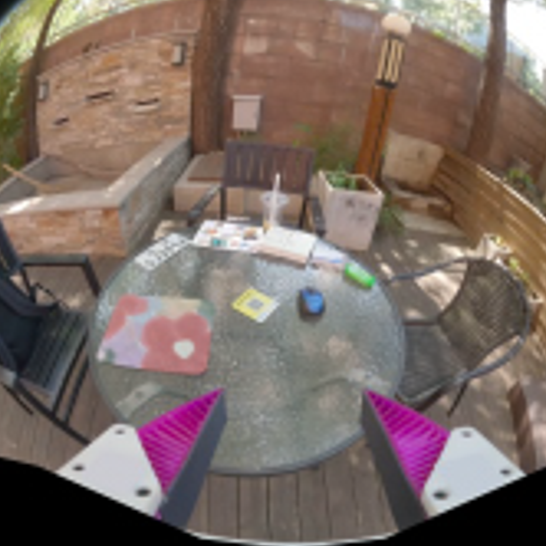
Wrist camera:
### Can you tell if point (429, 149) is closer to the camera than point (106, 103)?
nope

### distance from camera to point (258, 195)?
256cm

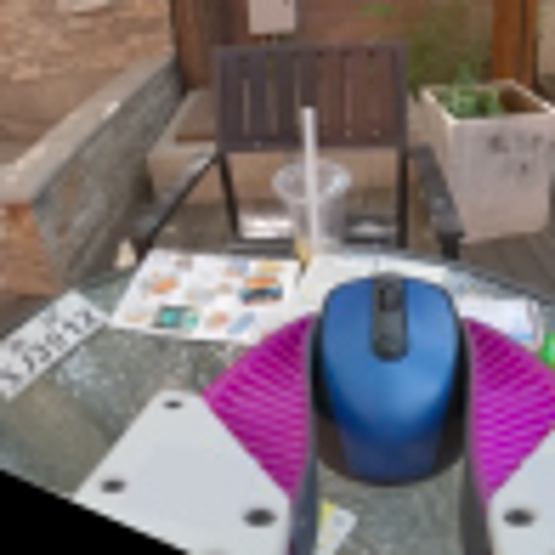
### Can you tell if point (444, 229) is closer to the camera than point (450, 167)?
yep

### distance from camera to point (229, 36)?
305cm

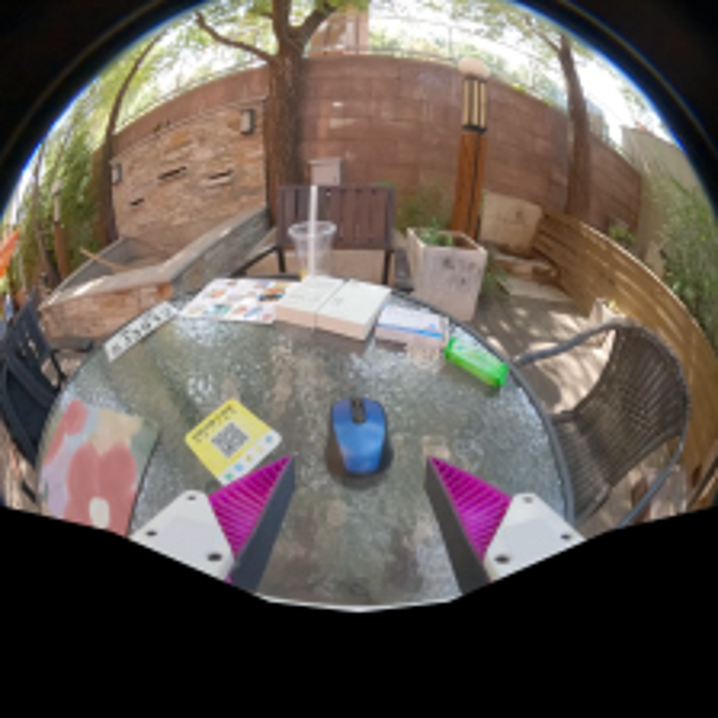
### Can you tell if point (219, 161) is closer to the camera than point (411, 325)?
nope

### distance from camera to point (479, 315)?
188cm

